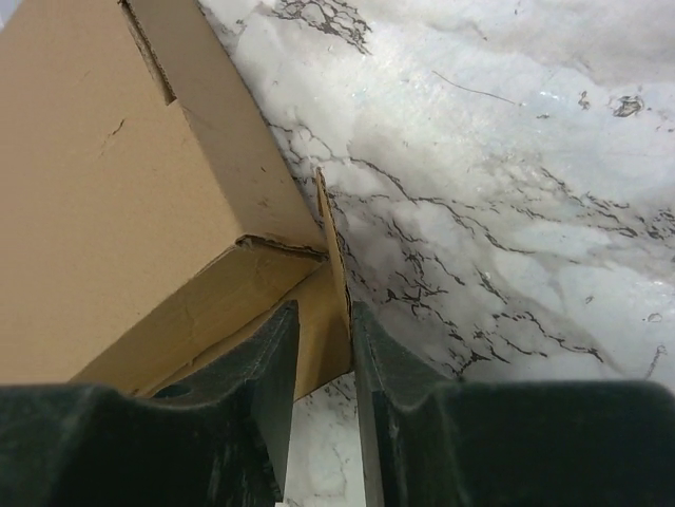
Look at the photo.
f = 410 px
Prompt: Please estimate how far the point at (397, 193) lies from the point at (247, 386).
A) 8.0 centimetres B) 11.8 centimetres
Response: B) 11.8 centimetres

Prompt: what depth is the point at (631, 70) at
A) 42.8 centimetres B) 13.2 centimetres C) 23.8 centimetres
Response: B) 13.2 centimetres

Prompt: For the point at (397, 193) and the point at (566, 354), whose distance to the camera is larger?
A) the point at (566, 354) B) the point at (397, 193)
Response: B) the point at (397, 193)

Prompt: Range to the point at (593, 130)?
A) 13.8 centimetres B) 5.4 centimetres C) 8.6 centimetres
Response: A) 13.8 centimetres

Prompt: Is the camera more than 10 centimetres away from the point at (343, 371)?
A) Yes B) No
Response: A) Yes

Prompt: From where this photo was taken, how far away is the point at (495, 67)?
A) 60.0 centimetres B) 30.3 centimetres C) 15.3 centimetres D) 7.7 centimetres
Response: C) 15.3 centimetres

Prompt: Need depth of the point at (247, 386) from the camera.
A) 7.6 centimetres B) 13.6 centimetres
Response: A) 7.6 centimetres

